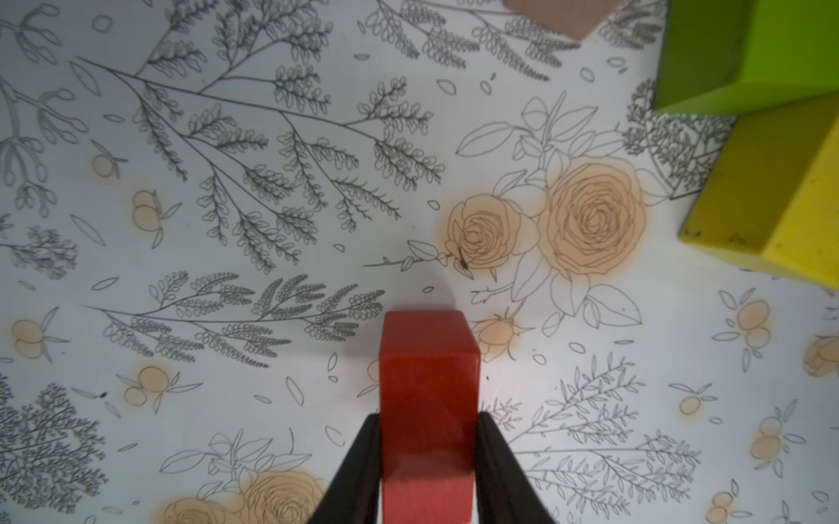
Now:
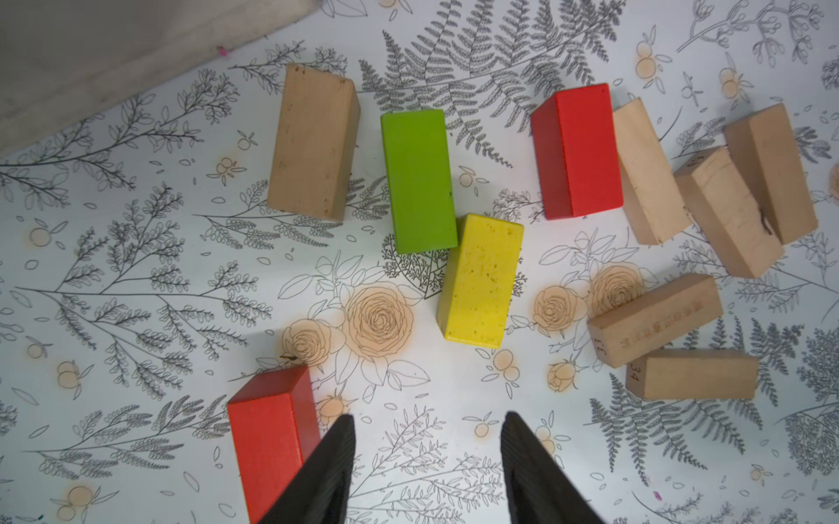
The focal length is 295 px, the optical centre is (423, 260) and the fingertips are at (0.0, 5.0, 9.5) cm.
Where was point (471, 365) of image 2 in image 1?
[706, 314]
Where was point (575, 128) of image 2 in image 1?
out of view
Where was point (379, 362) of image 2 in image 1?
[578, 282]
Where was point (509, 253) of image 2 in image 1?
out of view
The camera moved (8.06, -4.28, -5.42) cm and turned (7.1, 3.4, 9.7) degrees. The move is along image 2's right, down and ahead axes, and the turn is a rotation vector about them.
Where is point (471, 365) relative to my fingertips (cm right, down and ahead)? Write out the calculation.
Match in image 1: (706, 314)
Lens distortion: small
Without the rotation = (706, 314) rotated by (-7.1, -3.4, -9.7) degrees = (687, 303)
Parallax in x = 687 − 471 = 216 px
Pixels from centre = 687 − 423 = 264 px
Depth = (focal length × move right − pixels from centre × move ahead) ÷ parallax = (295 × 8.06 − 264 × (-5.42)) ÷ 216 = (2377.7 − (-1430.88)) ÷ 216 = 3808.58 ÷ 216 = 17.6 cm
Right of the camera ≈ 2.9 cm
Down from the camera ≈ 5.9 cm
From the fingertips = (right, down, depth) − fingertips = (2.9, 5.9, 17.6) − (0.0, 5.0, 9.5) = (2.9, 0.9, 8.1) cm
Between the fingers? no
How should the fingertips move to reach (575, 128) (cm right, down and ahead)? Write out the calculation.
Match in image 1: out of view, so can't triangulate
Depth ≈ 14.5 cm
Right of the camera ≈ 7.5 cm
Down from the camera ≈ -6.1 cm
From the fingertips = (right, down, depth) − fingertips = (7.5, -6.1, 14.5) − (0.0, 5.0, 9.5) = (7.5, -11.1, 5.0) cm
Between the fingers? no
